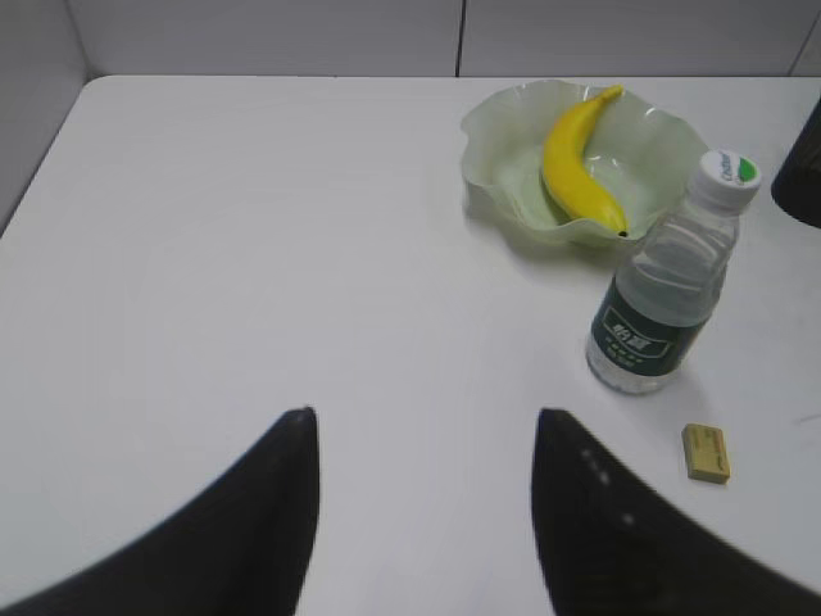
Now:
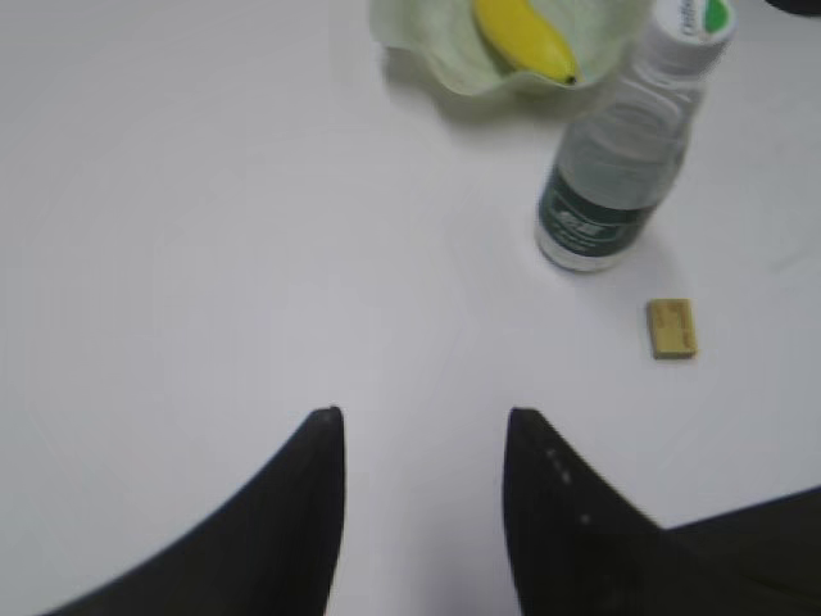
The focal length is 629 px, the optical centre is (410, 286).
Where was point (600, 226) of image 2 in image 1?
[649, 341]
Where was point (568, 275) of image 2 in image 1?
[615, 394]
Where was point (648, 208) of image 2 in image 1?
[691, 330]
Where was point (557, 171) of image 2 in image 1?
[612, 290]
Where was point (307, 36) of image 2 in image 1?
[403, 181]
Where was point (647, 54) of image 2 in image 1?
[696, 193]
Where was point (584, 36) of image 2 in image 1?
[634, 210]
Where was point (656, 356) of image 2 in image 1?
[691, 475]
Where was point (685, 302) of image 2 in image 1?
[718, 431]
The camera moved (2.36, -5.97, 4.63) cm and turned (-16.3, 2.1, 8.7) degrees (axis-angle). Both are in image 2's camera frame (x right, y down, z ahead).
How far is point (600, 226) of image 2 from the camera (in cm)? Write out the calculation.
In image 1: (649, 341)
Lens distortion: small
With the camera's turn undone = (649, 341) rotated by (16.3, -2.1, -8.7) degrees = (620, 125)
Shift in y = 125 - 226 = -101 px
Pixels from centre = 125 - 286 = -161 px
Depth = (focal length * move down - pixels from centre * move ahead) / shift = (629 * (-5.97) - (-161) * 4.63) / (-101) = (-3755.13 - (-745.43)) / (-101) = -3009.7 / (-101) = 29.8 cm
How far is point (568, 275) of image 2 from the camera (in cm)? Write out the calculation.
In image 1: (615, 394)
Lens distortion: small
With the camera's turn undone = (615, 394) rotated by (16.3, -2.1, -8.7) degrees = (590, 184)
Shift in y = 184 - 275 = -91 px
Pixels from centre = 184 - 286 = -102 px
Depth = (focal length * move down - pixels from centre * move ahead) / shift = (629 * (-5.97) - (-102) * 4.63) / (-91) = (-3755.13 - (-472.26)) / (-91) = -3282.87 / (-91) = 36.1 cm
